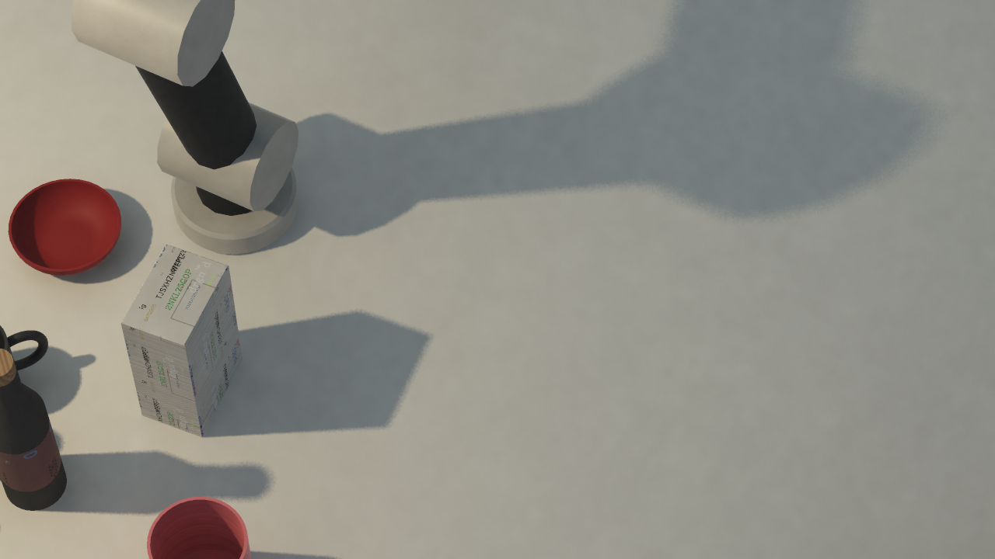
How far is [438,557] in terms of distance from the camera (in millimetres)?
2143

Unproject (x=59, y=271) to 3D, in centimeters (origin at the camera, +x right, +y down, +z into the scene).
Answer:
(-44.3, -0.8, 226.7)

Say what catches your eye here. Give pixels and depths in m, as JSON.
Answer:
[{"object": "box", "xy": [183, 339], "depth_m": 2.062}]

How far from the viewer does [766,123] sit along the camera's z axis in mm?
2431

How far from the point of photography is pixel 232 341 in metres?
2.201

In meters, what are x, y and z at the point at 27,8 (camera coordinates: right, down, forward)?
(-0.523, -0.302, 2.494)

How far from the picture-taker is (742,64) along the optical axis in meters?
2.474

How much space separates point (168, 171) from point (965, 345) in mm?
830

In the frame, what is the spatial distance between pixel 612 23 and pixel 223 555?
0.766 meters

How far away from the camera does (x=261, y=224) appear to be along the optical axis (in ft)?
7.555

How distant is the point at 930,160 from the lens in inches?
94.83

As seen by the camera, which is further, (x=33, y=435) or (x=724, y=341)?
(x=724, y=341)

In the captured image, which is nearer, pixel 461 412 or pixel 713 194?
pixel 461 412

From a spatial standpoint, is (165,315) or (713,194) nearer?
(165,315)

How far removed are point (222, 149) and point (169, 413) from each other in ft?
0.864

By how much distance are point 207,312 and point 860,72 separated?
81.3 centimetres

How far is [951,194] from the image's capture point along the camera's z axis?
93.90 inches

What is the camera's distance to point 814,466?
7.235ft
